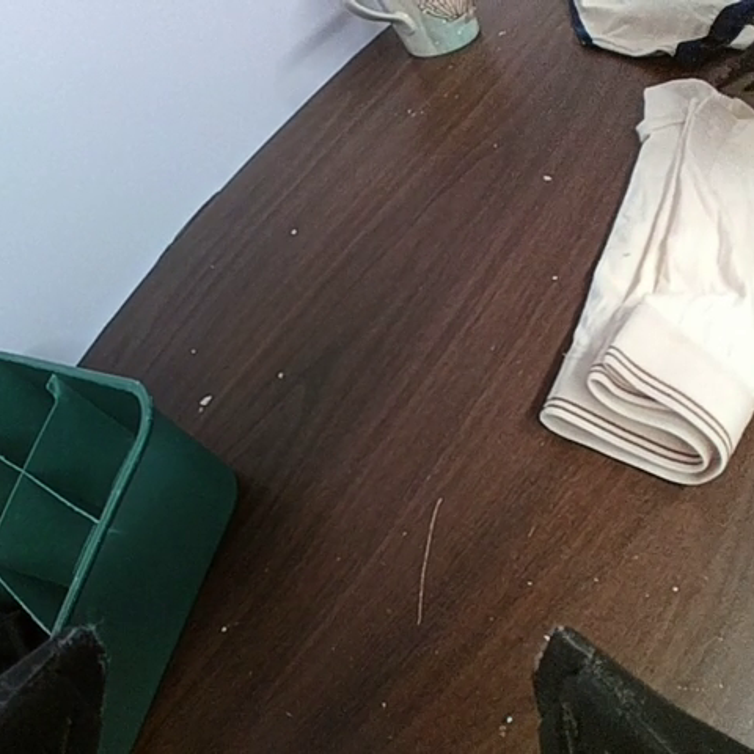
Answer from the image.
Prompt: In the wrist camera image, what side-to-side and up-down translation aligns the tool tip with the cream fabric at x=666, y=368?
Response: That's 130 millimetres right and 26 millimetres up.

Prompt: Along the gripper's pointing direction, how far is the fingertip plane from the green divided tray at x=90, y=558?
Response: It's 82 millimetres.

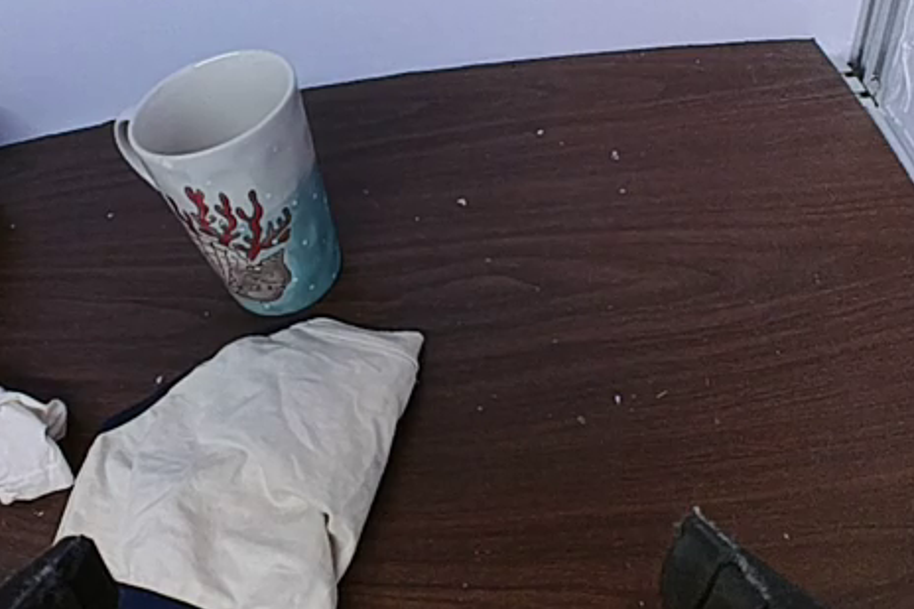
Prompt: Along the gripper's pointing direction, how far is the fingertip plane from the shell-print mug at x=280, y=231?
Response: It's 257 millimetres.

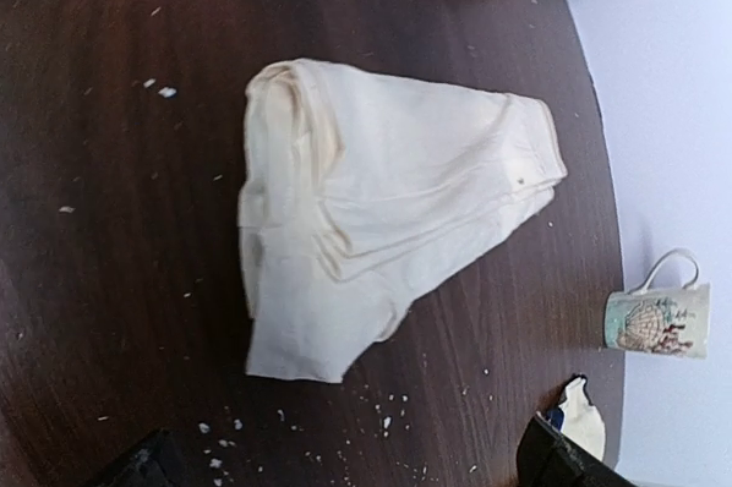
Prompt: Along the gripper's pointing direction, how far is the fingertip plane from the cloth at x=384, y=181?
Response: It's 101 millimetres.

